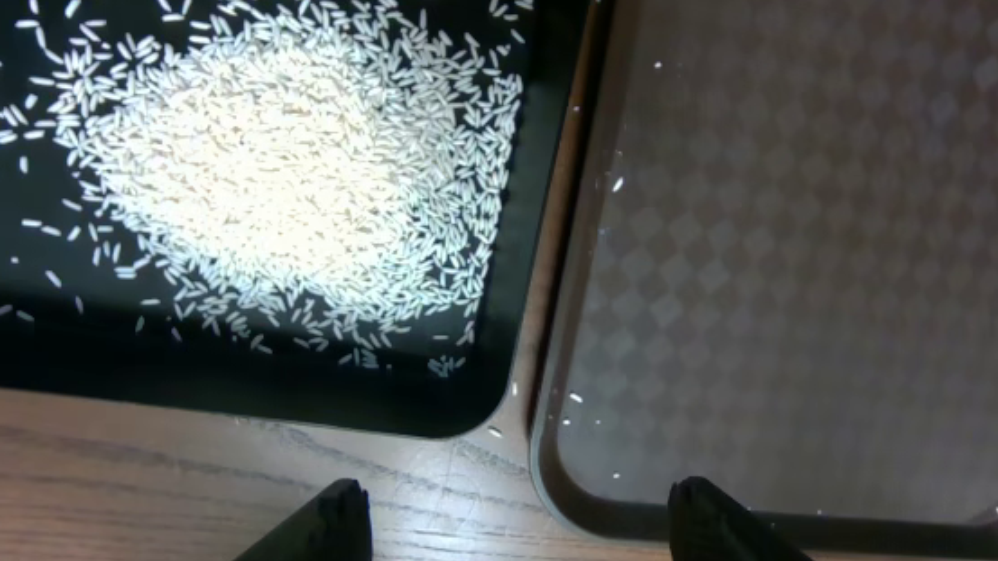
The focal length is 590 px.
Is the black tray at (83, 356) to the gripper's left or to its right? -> Should be left.
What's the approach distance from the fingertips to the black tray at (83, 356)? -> Looks like 4.4 inches.
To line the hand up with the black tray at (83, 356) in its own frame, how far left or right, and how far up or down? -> Move 6.2 inches to the left and 1.6 inches down.
